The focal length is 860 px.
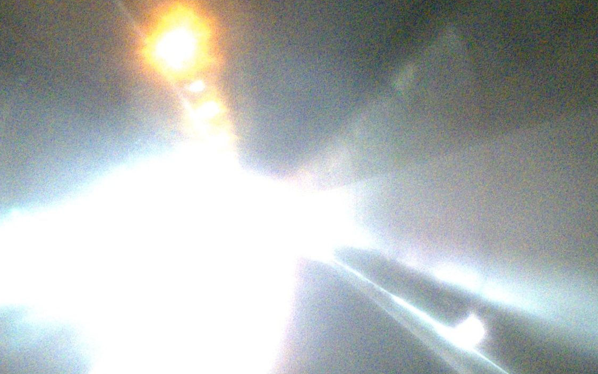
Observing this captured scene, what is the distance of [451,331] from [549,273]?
2.10 metres

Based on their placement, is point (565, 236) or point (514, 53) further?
point (514, 53)

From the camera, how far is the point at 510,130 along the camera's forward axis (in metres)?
13.3

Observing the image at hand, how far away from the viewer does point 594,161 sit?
1021 centimetres

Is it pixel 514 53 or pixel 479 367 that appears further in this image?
pixel 514 53

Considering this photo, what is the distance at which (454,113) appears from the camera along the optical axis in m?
16.5

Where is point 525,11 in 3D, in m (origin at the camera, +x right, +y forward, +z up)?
(3.04, 11.59, 2.24)

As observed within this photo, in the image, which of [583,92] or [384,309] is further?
[384,309]

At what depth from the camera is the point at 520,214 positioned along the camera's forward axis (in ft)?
41.4

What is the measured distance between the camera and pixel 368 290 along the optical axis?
17205 millimetres

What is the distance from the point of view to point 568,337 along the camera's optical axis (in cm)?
950

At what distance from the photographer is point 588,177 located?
33.4 feet

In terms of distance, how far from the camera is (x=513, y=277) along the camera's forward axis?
12564 millimetres

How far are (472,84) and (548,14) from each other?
13.5ft

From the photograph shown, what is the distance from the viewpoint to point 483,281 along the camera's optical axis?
48.1 ft

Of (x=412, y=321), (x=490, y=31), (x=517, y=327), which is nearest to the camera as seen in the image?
(x=517, y=327)

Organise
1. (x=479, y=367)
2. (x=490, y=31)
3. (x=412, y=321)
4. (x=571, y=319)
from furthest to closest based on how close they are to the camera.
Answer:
(x=490, y=31)
(x=412, y=321)
(x=571, y=319)
(x=479, y=367)

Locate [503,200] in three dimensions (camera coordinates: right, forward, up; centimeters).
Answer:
(327, 1372, -20)

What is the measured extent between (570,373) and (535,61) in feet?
18.1

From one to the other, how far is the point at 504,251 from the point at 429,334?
10.3 ft

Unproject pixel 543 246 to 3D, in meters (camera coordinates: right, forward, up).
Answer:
(3.26, 11.45, -0.76)

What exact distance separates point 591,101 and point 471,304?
4087 millimetres

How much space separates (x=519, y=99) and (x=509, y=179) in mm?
1354
